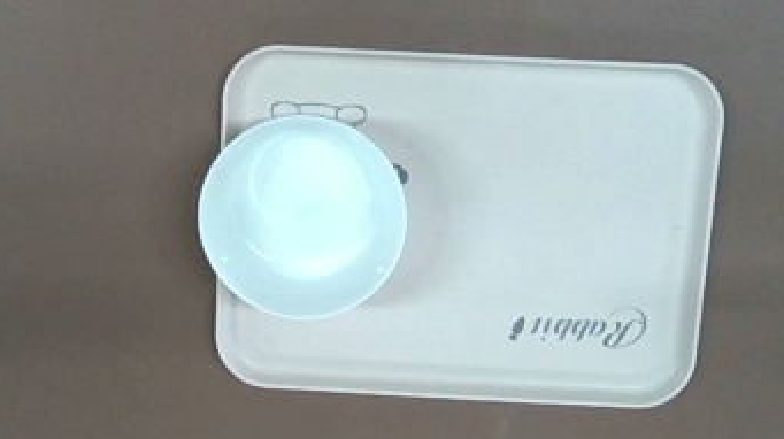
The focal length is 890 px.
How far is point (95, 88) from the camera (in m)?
0.558
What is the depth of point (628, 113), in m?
0.547
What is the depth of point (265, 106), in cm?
55.5
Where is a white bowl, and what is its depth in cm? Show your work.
Pixel: (300, 217)
Edge pixels: (198, 217), (405, 217)
Size in pixels = 405 − 198 = 207 px
Physical size ≈ 12.0 cm
Distance = focal length × physical size / size in pixels = 890 × 12.0 / 207 = 51.6 cm
